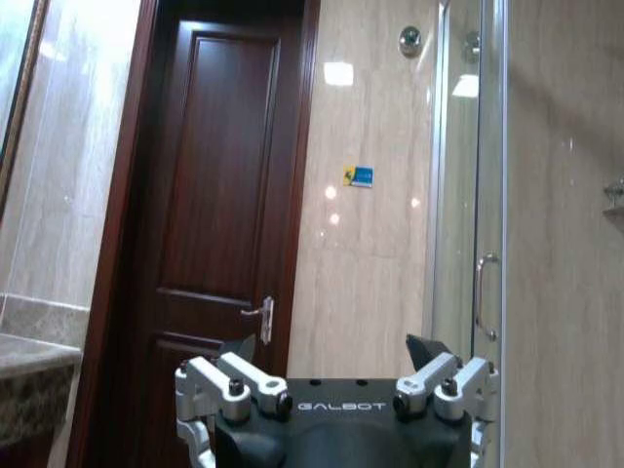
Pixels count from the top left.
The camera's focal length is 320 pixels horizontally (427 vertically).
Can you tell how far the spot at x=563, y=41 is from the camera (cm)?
121

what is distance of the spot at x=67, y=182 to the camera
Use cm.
132

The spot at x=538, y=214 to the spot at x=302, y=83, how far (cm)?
97

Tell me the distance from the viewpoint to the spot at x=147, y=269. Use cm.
134

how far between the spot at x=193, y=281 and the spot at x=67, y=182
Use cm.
61

